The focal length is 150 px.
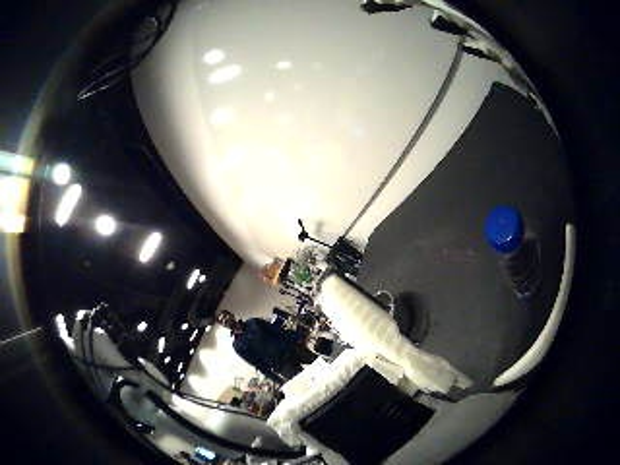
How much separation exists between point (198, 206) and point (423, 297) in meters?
3.772

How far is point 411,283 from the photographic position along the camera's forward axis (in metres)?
0.398

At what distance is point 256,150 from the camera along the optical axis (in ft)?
2.925

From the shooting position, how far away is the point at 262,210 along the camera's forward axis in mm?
1564

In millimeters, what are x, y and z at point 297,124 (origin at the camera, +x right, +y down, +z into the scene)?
(-59, -516, 643)

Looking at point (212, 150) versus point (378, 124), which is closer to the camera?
point (378, 124)

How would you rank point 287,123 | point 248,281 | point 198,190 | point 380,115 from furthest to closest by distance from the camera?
point 248,281, point 198,190, point 287,123, point 380,115

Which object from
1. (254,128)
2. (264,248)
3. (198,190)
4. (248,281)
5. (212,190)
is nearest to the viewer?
(254,128)

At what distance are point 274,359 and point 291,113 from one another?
1.906 metres

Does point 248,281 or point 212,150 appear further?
point 248,281

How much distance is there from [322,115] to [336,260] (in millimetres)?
1390

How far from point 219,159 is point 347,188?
1.145 m

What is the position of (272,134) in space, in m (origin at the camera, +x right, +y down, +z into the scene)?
(-0.210, -0.538, 0.747)

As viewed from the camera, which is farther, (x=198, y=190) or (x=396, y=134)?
(x=198, y=190)

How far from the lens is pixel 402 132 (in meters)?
0.467

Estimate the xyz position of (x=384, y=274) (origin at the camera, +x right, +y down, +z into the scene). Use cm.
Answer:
(32.7, 19.5, 59.3)

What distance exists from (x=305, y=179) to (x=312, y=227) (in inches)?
22.20

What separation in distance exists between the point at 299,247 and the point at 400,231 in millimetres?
1449

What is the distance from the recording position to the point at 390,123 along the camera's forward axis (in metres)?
0.461

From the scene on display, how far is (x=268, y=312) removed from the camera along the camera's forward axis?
551.1 cm

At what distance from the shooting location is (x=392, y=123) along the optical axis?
0.457 m

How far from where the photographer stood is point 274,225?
5.817ft

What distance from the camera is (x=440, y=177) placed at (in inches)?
16.96
